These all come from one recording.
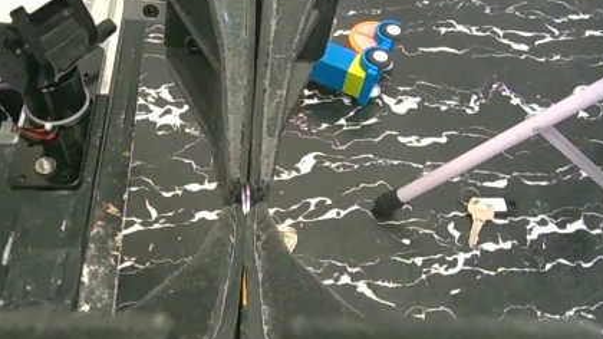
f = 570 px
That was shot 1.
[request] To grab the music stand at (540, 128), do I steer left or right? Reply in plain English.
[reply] My answer: right.
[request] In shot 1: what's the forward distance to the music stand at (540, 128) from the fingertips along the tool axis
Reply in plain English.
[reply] About 0.207 m, forward only.
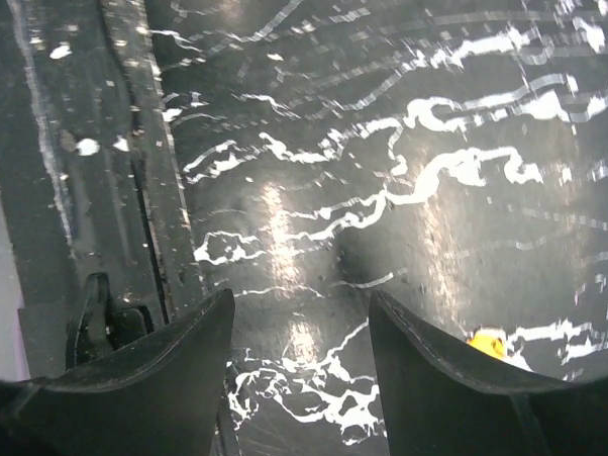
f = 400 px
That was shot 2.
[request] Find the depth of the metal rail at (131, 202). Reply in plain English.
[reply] Maybe 0.305 m.
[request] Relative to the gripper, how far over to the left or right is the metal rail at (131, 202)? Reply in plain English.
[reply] 0.133 m to the left, more or less.
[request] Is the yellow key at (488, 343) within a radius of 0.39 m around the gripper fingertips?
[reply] Yep.
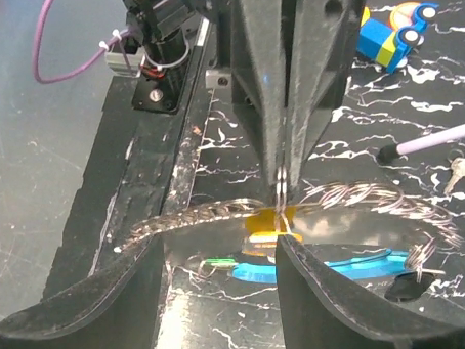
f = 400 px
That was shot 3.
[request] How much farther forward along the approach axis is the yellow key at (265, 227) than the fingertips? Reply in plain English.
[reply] Around 0.016 m to go.
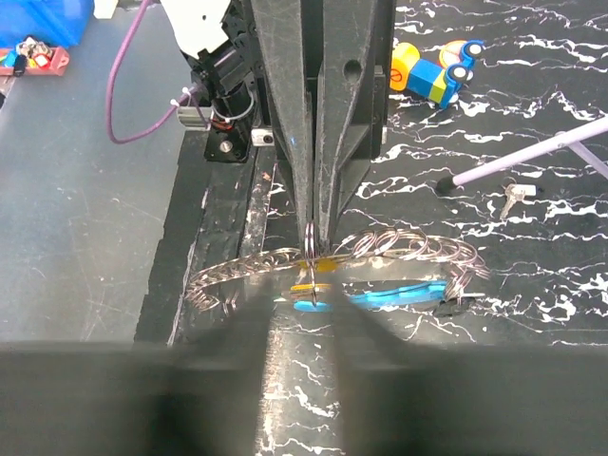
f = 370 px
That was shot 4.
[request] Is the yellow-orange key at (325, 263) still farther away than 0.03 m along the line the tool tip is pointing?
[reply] Nope.
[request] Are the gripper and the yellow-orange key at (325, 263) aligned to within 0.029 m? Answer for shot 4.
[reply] Yep.
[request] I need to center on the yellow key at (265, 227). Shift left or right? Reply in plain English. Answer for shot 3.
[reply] Right, judging by the image.
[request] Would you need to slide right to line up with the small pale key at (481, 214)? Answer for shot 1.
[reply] Yep.
